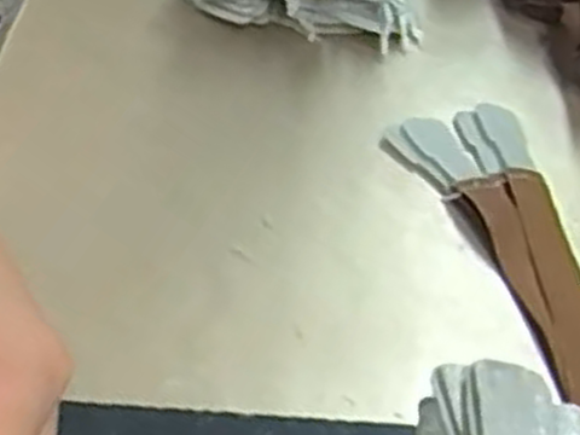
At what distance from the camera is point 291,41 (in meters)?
0.582

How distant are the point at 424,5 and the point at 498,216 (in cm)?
20.0

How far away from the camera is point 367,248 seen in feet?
1.502

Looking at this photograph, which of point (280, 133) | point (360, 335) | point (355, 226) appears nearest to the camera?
point (360, 335)

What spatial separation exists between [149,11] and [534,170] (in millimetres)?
252

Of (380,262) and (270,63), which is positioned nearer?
(380,262)

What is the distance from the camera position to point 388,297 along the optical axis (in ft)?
1.428

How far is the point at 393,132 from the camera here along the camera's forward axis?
0.515 metres

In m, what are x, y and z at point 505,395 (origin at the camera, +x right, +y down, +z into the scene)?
(0.062, 0.051, 0.271)

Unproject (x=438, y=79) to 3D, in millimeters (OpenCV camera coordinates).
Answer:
(89, -83, 568)

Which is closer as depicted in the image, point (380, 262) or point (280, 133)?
point (380, 262)

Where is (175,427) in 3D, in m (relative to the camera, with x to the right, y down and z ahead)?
(-0.038, 0.071, 0.329)

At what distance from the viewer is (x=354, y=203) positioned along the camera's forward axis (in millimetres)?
481

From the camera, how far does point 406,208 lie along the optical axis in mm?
481

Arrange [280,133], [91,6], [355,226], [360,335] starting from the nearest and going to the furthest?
[360,335]
[355,226]
[280,133]
[91,6]

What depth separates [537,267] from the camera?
0.453m

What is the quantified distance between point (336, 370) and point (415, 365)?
34 mm

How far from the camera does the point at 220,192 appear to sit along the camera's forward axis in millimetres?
484

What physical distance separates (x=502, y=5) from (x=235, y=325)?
323 mm

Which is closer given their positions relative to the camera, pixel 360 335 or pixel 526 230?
pixel 360 335

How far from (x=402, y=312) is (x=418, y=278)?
0.024m

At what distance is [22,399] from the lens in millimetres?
186

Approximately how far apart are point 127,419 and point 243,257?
5.23 inches
